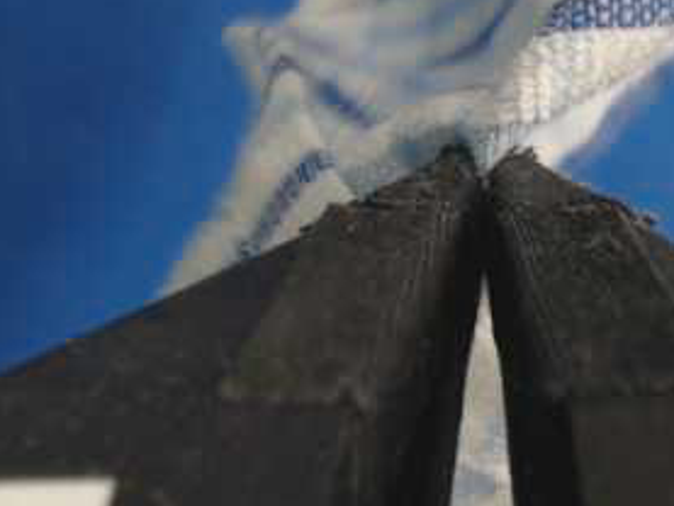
Compute the depth of the surface at (203,499) in camera coordinates. Report lengths in centimetres. Answer: 8.8 cm.
Find out if the surface at (127,217) is farther than 90 cm from the camera
Answer yes or no. Answer: No.
More than 18 cm between the camera and the surface at (130,62)? Answer yes or no. Answer: Yes.
